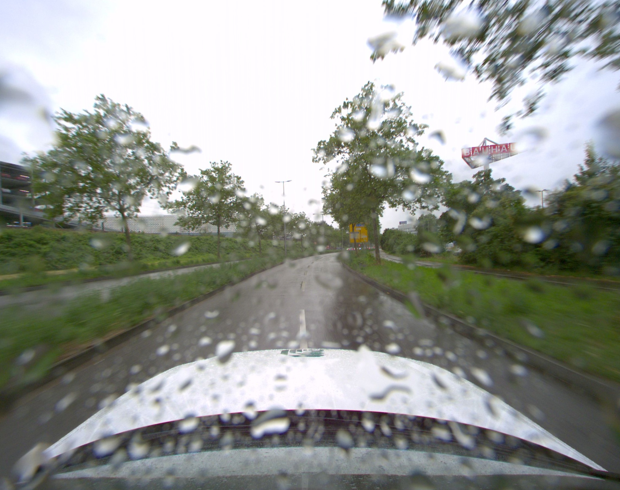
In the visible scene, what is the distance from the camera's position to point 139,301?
4.89 metres

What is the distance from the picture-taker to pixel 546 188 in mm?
13161

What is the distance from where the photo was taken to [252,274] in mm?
15284

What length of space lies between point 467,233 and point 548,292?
1323 centimetres

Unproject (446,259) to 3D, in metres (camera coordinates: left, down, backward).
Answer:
(-11.55, 1.25, -23.06)

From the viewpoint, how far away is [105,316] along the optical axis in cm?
430

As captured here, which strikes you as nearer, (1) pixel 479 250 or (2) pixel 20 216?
(1) pixel 479 250

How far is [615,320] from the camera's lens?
4137 millimetres

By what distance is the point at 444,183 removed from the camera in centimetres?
1543

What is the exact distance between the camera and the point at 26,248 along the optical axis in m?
29.8

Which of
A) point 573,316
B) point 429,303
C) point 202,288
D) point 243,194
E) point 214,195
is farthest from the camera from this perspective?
point 243,194

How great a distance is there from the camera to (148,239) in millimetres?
48591

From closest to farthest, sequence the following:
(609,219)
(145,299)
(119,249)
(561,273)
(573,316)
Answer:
(573,316) → (145,299) → (609,219) → (561,273) → (119,249)

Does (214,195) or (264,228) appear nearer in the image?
(214,195)

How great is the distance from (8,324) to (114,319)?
127 centimetres

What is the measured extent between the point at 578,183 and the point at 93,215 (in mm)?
33330

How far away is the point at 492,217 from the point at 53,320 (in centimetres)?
2092

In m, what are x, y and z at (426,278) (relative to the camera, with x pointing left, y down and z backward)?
(-4.22, 1.20, -9.80)

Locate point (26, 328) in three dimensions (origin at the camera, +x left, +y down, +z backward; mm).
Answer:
(4293, 1251, -3801)

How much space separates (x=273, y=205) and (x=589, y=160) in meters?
42.0

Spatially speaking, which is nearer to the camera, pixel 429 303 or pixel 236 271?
pixel 429 303

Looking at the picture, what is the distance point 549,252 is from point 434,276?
6.65 metres

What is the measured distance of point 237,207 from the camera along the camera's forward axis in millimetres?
33870
